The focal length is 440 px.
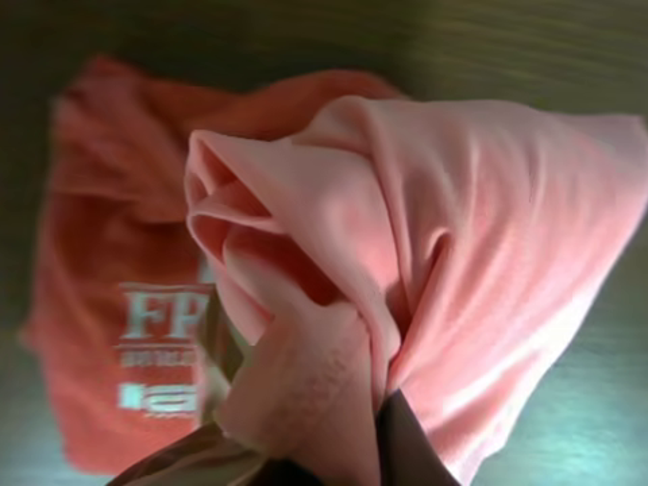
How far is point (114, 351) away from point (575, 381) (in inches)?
10.77

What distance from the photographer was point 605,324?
0.266 m

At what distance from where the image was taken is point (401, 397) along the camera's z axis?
8.0cm

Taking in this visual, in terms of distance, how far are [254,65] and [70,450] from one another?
0.222 meters

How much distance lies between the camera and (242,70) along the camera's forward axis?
243mm

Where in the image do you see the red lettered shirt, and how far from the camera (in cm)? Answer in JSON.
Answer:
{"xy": [101, 270], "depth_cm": 21.0}

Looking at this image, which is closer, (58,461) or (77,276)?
(77,276)

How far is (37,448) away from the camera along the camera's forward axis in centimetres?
28.6

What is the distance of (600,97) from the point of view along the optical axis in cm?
24.1

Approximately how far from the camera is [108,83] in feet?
0.640

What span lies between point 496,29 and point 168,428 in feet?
0.900

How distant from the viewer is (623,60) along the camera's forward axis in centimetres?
23.7

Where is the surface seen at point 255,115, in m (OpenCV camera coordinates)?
(-0.032, -0.061, 0.214)

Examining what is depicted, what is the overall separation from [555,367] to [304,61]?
0.798 ft

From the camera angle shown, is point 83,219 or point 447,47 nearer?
point 83,219

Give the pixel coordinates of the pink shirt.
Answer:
(466, 231)

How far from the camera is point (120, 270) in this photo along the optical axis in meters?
0.211

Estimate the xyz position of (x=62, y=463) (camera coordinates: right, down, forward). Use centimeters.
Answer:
(-16.4, 14.0, 28.8)

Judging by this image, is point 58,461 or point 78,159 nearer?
point 78,159
